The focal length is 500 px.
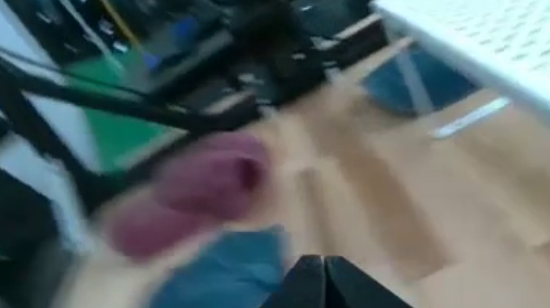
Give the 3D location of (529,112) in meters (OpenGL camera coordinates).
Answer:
(0.100, 0.016, -0.194)

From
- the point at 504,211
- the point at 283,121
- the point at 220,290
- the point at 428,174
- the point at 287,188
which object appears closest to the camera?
the point at 220,290

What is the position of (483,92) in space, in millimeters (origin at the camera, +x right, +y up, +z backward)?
(200, 58, -476)

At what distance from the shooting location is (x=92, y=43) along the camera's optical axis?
3621 mm

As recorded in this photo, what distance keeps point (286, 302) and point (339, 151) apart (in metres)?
0.457

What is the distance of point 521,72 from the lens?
203 millimetres

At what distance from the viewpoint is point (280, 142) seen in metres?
0.625

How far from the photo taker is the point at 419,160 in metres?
0.442

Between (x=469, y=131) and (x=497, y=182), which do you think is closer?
(x=497, y=182)

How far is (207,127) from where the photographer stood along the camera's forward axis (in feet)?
2.485

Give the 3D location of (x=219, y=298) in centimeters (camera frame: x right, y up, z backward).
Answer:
(-2.9, -7.6, -25.7)

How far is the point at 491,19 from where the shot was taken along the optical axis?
0.260 metres

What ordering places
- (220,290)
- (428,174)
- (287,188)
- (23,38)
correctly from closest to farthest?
(220,290), (428,174), (287,188), (23,38)

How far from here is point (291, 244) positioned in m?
0.438

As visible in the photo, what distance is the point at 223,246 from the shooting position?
0.986ft

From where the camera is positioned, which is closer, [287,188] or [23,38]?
[287,188]

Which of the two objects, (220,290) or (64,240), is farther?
(64,240)

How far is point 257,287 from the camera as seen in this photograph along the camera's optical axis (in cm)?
26.4

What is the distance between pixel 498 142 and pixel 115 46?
3.561 metres

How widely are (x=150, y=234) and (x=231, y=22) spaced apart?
31.6 cm

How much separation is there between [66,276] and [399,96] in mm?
464

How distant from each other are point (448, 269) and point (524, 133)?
147 mm

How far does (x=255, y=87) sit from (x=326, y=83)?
0.358 ft
